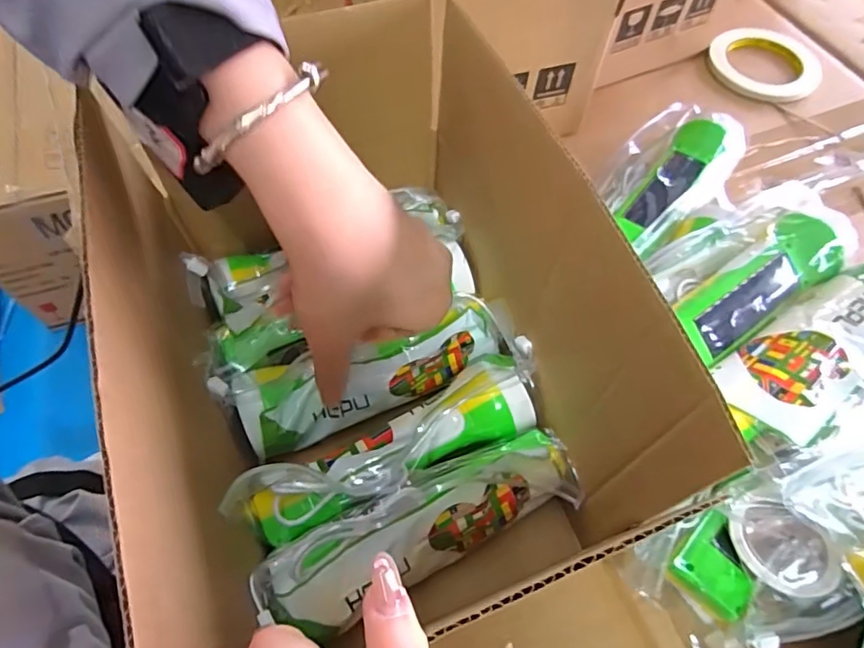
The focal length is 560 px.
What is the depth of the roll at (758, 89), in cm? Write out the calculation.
Edges: (709, 45), (821, 82)
Real size ≈ 12.5 cm
Size in pixels = √((821 − 709)² + (82 − 45)²) = 118 px
Distance = focal length × real size ÷ size in pixels = 560 × 12.5 ÷ 118 = 59.3 cm
